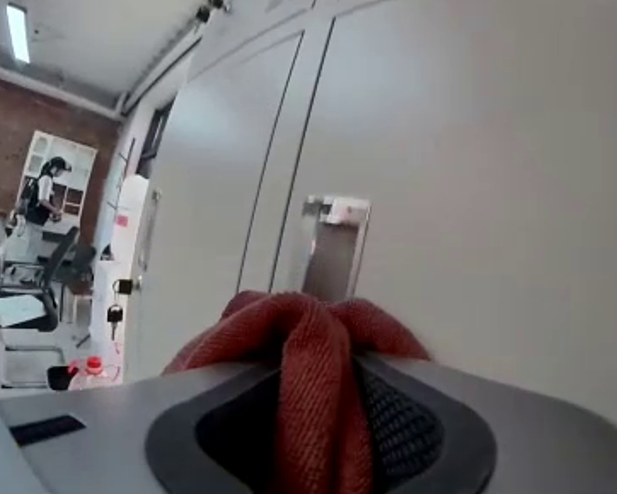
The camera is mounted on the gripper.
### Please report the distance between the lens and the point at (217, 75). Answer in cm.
26.7

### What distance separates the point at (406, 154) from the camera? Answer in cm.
10.9

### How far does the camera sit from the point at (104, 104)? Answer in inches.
117.2

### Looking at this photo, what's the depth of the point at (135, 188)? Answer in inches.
48.8

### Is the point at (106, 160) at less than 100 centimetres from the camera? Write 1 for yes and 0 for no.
0

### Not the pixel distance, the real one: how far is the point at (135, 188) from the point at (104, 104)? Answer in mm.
3254

